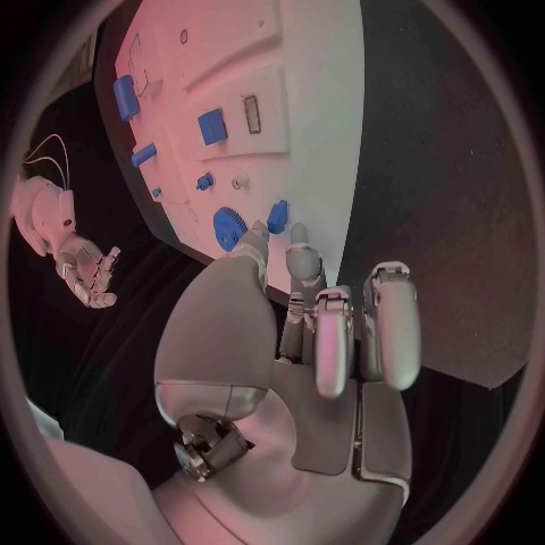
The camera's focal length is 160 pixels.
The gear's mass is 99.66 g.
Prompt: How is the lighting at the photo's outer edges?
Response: Dark, with heavy vignetting

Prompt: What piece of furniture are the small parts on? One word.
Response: Table

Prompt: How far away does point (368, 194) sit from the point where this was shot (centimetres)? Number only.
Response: 10.3

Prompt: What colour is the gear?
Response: The gear is blue.

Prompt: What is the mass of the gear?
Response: The gear's mass is 99.66 g.

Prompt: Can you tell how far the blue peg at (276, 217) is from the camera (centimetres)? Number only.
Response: 13.7

